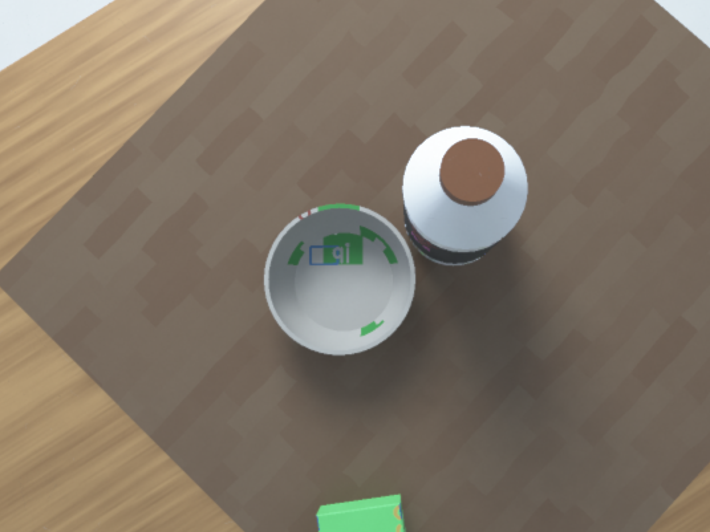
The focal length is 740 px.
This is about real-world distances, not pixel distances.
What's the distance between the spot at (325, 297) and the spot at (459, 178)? 7 inches
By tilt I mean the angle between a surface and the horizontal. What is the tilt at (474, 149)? 0°
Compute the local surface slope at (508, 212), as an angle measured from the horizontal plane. 56°
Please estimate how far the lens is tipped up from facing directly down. 6°
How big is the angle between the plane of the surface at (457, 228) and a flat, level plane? 56°
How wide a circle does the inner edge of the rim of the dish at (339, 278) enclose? 3 inches
